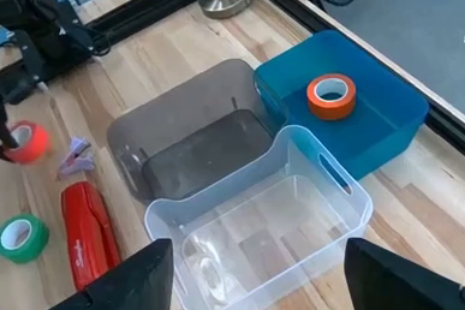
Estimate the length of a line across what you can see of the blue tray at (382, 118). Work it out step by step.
Real size ≈ 19.4 cm
Edge pixels: (283, 53), (404, 148)
Size in pixels = √((404 − 283)² + (148 − 53)²) = 154 px
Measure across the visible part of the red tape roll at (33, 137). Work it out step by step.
Real size ≈ 6.3 cm
Edge pixels: (21, 164), (34, 122)
Size in pixels = √((34 − 21)² + (164 − 122)²) = 44 px
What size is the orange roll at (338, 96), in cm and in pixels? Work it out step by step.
Real size ≈ 5.9 cm
Edge pixels: (308, 96), (355, 96)
Size in pixels = 355 − 308 = 47 px
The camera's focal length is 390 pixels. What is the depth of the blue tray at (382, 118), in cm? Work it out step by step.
Depth = focal length × real size / size in pixels = 390 × 19.4 / 154 = 49.1 cm
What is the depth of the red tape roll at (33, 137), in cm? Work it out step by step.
Depth = focal length × real size / size in pixels = 390 × 6.3 / 44 = 55.8 cm
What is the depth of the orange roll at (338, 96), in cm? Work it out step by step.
Depth = focal length × real size / size in pixels = 390 × 5.9 / 47 = 49.0 cm
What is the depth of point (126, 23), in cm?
71.5
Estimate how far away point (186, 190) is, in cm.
50.5
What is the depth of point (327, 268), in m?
0.41
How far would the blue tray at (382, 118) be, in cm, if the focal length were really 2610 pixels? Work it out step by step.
Depth = focal length × real size / size in pixels = 2610 × 19.4 / 154 = 328.8 cm
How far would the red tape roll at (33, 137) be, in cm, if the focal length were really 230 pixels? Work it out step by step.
Depth = focal length × real size / size in pixels = 230 × 6.3 / 44 = 32.9 cm
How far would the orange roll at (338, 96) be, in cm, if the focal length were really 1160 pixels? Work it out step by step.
Depth = focal length × real size / size in pixels = 1160 × 5.9 / 47 = 145.6 cm
